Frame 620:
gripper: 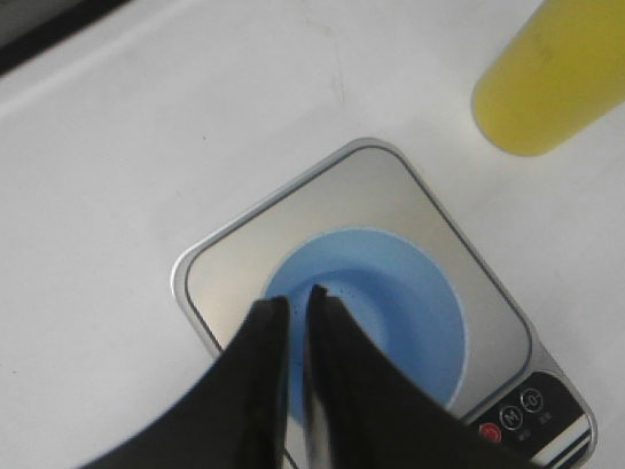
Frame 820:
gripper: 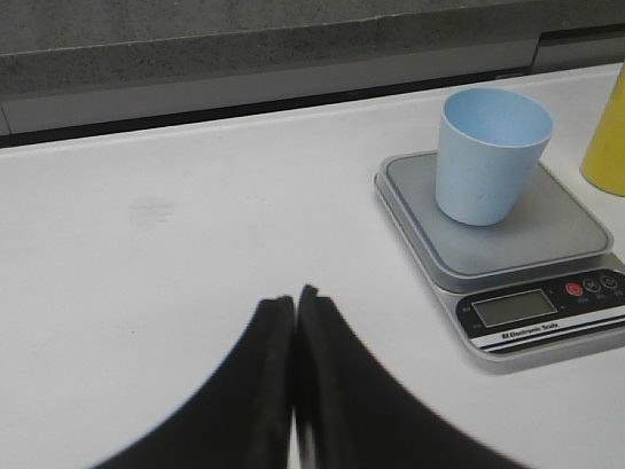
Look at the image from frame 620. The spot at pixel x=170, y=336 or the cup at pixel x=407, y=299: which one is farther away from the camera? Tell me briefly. The spot at pixel x=170, y=336, I'd say.
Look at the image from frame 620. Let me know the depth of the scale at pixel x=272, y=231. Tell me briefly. Its depth is about 28.4 centimeters.
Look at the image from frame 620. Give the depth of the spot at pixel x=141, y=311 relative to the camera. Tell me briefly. About 30.7 centimeters.
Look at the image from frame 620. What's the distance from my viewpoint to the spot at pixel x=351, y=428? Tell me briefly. It's about 7.3 centimeters away.
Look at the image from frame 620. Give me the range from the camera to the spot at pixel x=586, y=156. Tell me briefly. I'd say 34.6 centimeters.
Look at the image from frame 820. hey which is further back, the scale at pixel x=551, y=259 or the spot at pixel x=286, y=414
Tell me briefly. The farther one is the scale at pixel x=551, y=259.
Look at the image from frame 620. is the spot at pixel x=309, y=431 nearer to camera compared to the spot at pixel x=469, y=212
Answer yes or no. Yes.
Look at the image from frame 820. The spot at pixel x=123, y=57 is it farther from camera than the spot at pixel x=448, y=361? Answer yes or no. Yes.
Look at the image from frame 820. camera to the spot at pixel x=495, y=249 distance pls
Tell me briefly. The spot at pixel x=495, y=249 sits about 42.0 centimeters away.
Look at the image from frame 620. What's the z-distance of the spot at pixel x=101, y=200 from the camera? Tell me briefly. 31.7 centimeters, roughly.
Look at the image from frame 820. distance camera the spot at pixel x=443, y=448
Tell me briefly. 6.7 centimeters.
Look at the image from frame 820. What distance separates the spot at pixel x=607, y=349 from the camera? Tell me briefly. The spot at pixel x=607, y=349 sits about 40.1 centimeters away.
